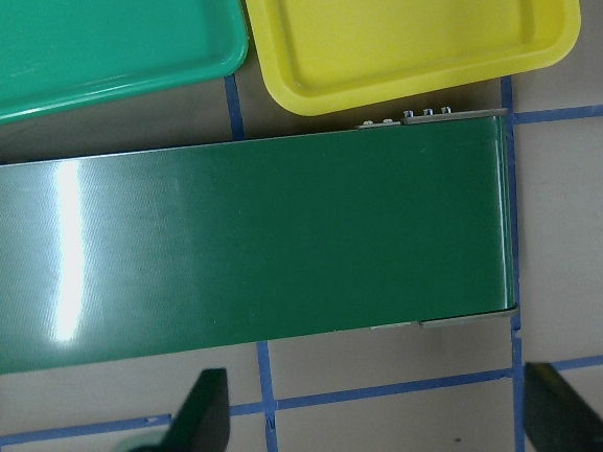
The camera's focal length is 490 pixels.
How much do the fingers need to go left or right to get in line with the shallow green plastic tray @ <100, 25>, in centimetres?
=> Left 20.1 cm.
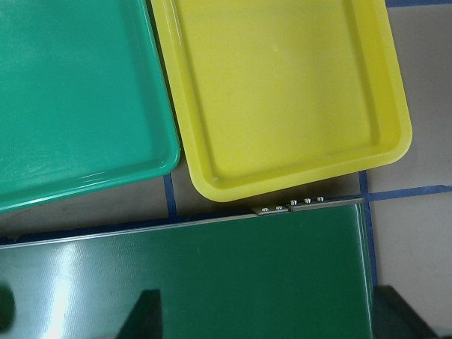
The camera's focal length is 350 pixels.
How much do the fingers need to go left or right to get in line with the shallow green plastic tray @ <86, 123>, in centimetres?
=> Left 18.9 cm.
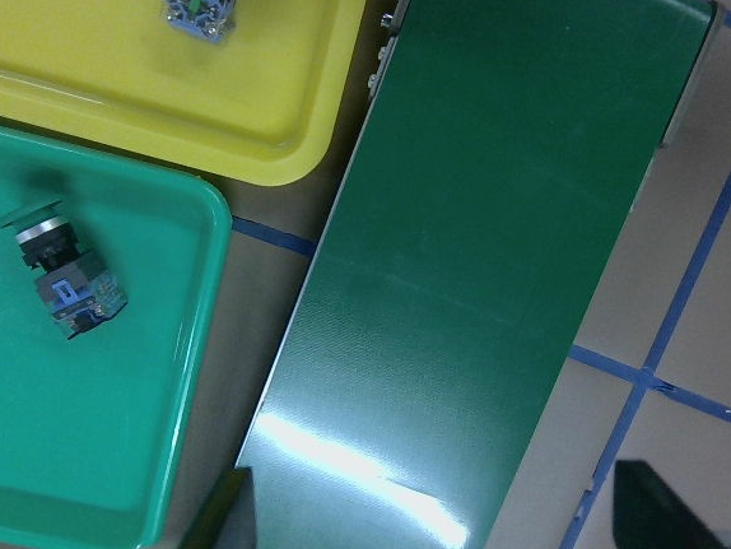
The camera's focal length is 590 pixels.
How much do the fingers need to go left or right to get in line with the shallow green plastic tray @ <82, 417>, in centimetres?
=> Left 20.9 cm.
